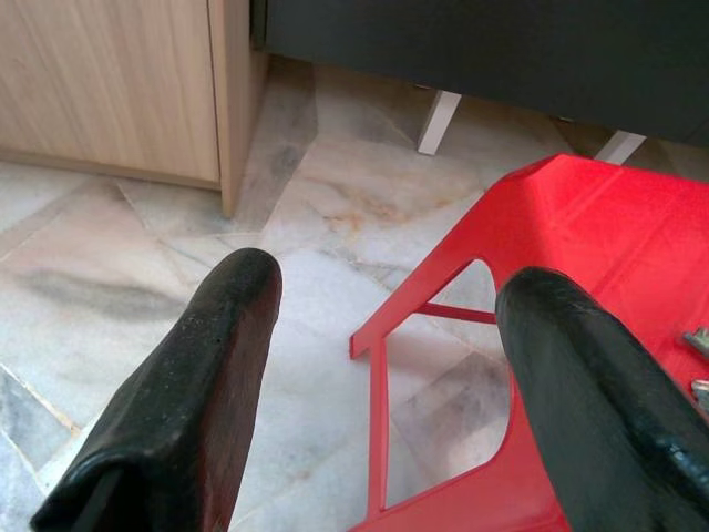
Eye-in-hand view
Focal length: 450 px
I'd like to know the distance between pixel [643, 231] and pixel [388, 300]. Measure in inches. Round it. Around 12 inches.
I'd like to know the distance between pixel [345, 183] and pixel [151, 279]. Measure in inches. Round it. Around 16 inches.
I'd like to know the distance between pixel [207, 289] and pixel [474, 186]. Measure in inches. Round it. Around 37 inches.
What's the camera's distance to pixel [643, 231]? Measure in inches. Round it. Around 12 inches.
Tell me by how much pixel [151, 279] is farther from the camera than pixel [207, 289]. Measure in inches. Round it. Around 24 inches.
